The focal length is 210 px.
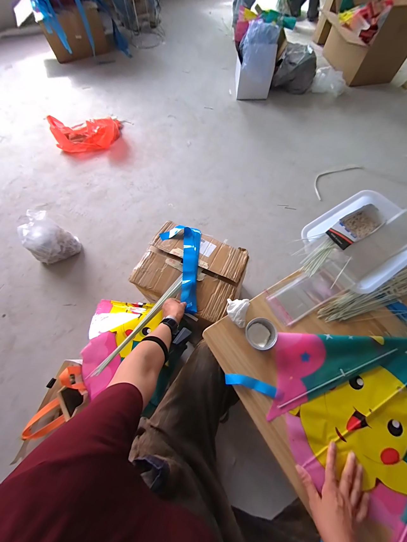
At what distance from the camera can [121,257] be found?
1.292m

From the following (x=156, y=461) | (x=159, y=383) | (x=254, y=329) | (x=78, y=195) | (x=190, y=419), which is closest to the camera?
(x=156, y=461)

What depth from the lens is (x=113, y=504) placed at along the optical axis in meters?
0.211

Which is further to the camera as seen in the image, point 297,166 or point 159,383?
point 297,166

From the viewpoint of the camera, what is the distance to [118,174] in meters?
1.562

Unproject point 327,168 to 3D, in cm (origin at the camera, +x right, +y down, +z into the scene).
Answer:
(96.8, -80.0, 163.4)

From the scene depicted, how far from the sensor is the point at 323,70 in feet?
6.497

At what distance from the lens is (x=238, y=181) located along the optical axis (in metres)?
1.547

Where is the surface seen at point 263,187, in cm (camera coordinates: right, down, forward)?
(43.5, -60.6, 153.0)

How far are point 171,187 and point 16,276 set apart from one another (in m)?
1.114

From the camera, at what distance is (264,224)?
138.8 cm

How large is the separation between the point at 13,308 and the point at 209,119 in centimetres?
207.7

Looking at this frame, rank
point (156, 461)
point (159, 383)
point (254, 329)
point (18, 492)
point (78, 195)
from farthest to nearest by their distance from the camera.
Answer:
point (78, 195) > point (159, 383) > point (254, 329) > point (156, 461) > point (18, 492)

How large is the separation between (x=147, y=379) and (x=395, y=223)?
86.3 centimetres

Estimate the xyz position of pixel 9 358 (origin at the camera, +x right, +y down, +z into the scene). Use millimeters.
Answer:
(-972, 441, 1053)

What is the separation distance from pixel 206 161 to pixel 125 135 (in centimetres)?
76.6

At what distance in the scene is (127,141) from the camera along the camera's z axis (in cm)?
176.5

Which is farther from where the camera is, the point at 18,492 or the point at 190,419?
the point at 190,419

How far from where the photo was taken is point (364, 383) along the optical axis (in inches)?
22.10

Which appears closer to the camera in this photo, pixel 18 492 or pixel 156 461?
pixel 18 492

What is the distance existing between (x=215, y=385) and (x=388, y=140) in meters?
2.485

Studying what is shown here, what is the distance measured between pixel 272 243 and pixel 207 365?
96.2 centimetres

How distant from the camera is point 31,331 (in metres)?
1.095
